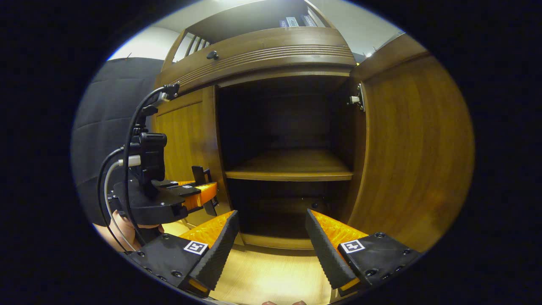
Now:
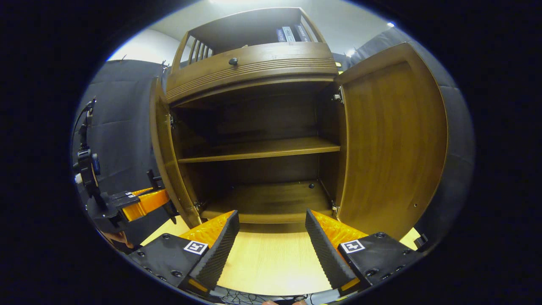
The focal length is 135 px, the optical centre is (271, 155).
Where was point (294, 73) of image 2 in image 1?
[291, 65]
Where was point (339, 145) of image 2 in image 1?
[352, 170]
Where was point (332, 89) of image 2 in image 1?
[349, 88]
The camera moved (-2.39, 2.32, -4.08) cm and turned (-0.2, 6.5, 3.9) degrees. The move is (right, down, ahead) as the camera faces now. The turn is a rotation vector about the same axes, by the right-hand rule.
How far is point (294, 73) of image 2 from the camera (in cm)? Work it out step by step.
Same point in image 1: (291, 65)
Lens distortion: too large to triangulate
Depth by eye ~ 11.8 cm
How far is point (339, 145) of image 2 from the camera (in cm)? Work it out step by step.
Same point in image 1: (352, 170)
Lens distortion: too large to triangulate
Depth by eye ~ 15.2 cm
